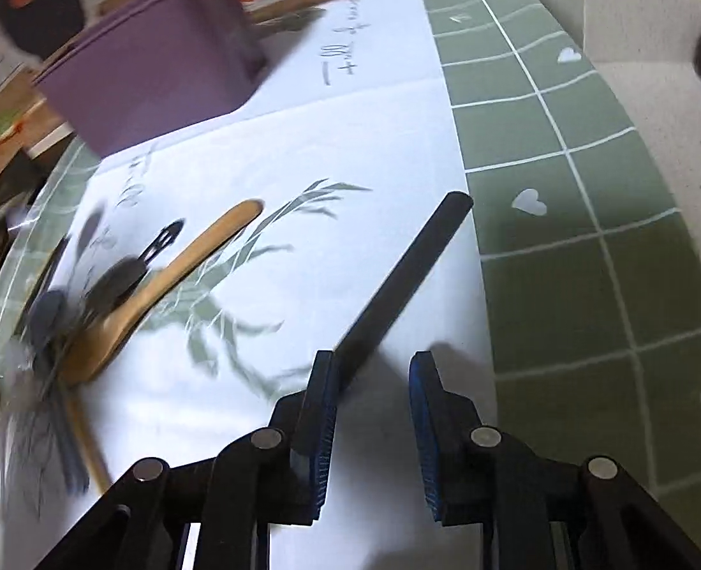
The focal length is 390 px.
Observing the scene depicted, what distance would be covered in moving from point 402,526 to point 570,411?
0.212 ft

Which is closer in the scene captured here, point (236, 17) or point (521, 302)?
point (521, 302)

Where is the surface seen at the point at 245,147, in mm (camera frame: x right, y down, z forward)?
(-66, -84, 227)

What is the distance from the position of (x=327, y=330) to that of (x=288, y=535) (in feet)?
0.260

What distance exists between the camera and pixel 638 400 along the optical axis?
0.315 ft

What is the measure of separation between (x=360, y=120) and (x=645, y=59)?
0.648 feet

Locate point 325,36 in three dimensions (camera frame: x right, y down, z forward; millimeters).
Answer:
(-23, -205, 279)

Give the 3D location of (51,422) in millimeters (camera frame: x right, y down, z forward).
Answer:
(-177, 83, 172)

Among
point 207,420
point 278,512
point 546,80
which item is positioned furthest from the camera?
point 546,80

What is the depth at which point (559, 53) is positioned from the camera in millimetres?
174

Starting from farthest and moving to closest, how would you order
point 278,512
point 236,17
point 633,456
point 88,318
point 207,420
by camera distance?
1. point 236,17
2. point 88,318
3. point 207,420
4. point 633,456
5. point 278,512

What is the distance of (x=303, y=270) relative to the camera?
168 mm

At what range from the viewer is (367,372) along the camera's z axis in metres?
0.137

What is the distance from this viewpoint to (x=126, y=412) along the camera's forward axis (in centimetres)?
16.0

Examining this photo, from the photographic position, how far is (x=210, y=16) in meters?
0.199

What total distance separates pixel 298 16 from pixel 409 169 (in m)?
0.264

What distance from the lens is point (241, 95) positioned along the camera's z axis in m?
0.251

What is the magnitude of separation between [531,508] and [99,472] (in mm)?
185

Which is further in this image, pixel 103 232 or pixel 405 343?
pixel 103 232

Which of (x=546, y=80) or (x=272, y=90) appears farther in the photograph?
(x=272, y=90)

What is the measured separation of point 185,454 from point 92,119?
28.3 centimetres

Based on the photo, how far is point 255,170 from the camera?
213 mm

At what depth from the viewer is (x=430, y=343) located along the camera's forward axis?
0.135 m
